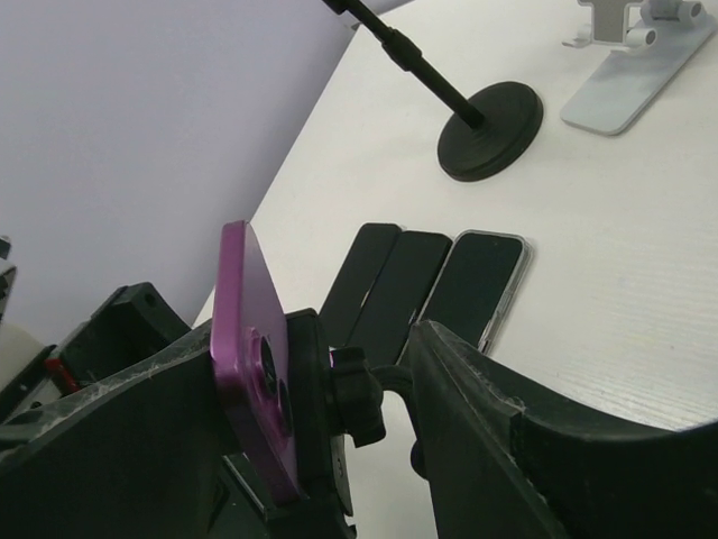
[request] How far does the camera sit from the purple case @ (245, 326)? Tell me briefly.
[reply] About 11.5 cm.
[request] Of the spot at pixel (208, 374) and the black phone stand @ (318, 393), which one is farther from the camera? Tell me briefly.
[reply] I'd go with the black phone stand @ (318, 393).
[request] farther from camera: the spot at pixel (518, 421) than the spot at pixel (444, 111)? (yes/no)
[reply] No.
